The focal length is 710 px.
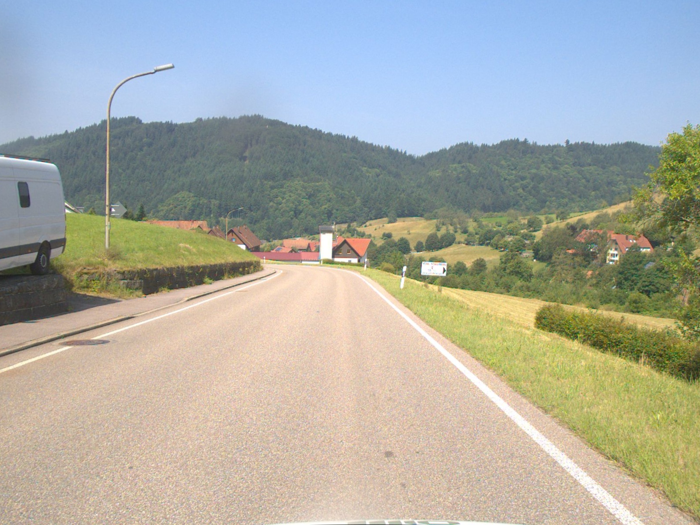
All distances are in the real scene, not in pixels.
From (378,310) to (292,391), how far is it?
11.4 m

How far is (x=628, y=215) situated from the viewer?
19.9 metres

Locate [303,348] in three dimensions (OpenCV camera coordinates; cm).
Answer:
(-76, 135, 1167)

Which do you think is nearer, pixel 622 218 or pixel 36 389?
pixel 36 389

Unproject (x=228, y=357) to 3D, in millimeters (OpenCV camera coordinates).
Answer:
(-1794, 1340, 10488)

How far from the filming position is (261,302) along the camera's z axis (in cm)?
2251

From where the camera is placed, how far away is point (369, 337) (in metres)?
13.1

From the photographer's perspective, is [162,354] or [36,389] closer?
[36,389]

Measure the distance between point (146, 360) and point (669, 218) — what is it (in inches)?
627

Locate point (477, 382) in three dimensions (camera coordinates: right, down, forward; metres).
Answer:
(1.57, 1.40, 8.63)

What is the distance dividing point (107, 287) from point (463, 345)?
13953mm

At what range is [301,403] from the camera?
747 cm

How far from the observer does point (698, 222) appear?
745 inches

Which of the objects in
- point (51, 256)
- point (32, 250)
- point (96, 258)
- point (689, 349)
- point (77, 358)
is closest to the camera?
point (77, 358)

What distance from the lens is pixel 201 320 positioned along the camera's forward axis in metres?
16.7

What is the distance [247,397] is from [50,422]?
2001mm

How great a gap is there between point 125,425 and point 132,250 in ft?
77.3

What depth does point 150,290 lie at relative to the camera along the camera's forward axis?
24.8m

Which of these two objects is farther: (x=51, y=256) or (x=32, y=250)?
(x=51, y=256)

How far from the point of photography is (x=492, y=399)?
297 inches

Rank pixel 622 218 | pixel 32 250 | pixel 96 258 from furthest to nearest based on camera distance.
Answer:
pixel 96 258 > pixel 622 218 > pixel 32 250

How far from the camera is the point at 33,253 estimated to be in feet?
53.7

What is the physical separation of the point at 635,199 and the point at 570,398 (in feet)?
42.8
